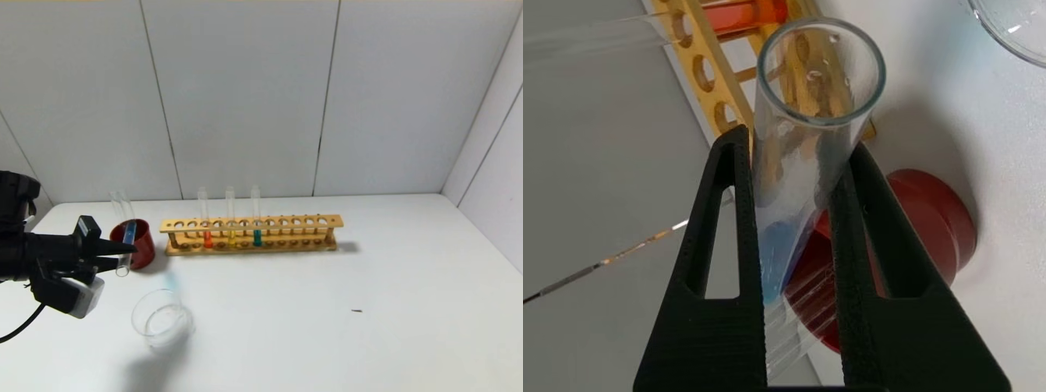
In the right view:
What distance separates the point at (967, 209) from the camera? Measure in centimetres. Roughly 29 cm
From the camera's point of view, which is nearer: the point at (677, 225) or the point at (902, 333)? The point at (902, 333)
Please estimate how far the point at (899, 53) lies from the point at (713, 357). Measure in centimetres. Roughly 25 cm
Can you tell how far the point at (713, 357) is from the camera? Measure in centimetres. Roughly 7 cm
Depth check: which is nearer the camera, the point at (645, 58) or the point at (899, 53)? The point at (899, 53)
